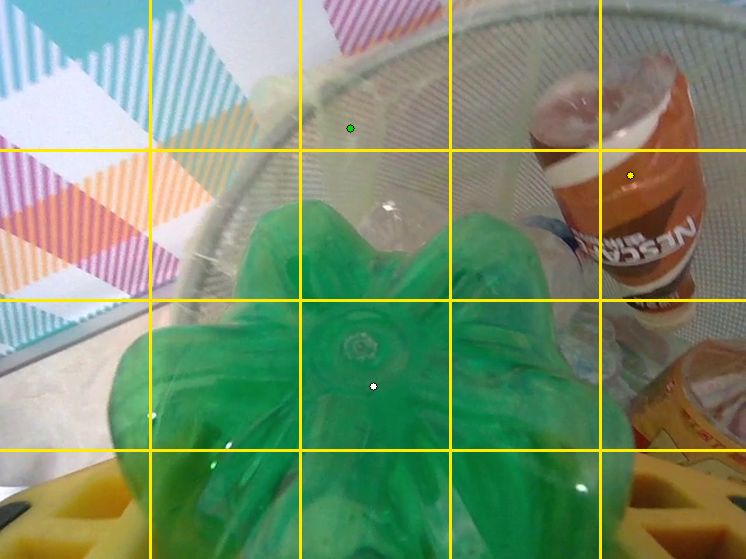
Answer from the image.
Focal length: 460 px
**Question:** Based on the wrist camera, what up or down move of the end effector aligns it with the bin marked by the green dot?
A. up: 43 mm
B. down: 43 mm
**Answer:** A

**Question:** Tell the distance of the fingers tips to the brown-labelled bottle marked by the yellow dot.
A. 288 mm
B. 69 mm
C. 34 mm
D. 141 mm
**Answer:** D

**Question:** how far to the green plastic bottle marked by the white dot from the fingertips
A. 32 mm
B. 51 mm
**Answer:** A

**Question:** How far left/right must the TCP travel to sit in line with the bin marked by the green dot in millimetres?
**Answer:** Left: 10 mm.

